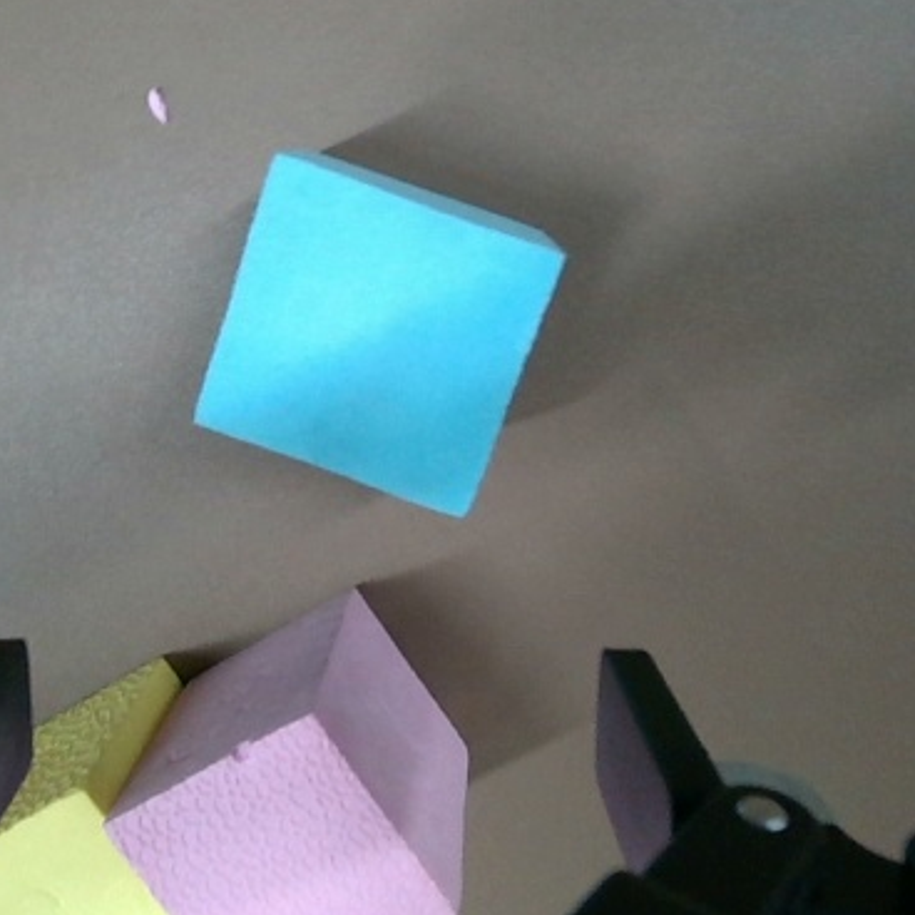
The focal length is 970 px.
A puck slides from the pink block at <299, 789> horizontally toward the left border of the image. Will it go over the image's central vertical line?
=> no
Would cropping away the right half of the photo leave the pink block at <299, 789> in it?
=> yes
